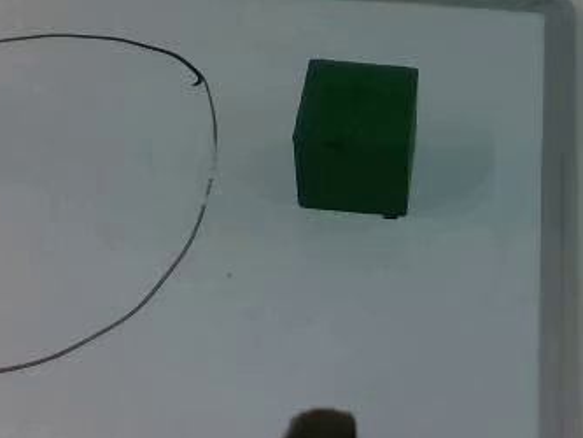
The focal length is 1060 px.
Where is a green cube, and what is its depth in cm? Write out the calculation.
Position in the image: (356, 123)
Endpoints: (347, 210), (361, 64)
Span in pixels = √((361 - 347)² + (210 - 64)²) = 147 px
Actual span ≈ 6.6 cm
Depth = focal length · actual span / span in pixels = 1060 · 6.6 / 147 = 47.6 cm
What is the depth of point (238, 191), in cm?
49.5
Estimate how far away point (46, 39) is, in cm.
56.6
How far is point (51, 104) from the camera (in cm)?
53.3
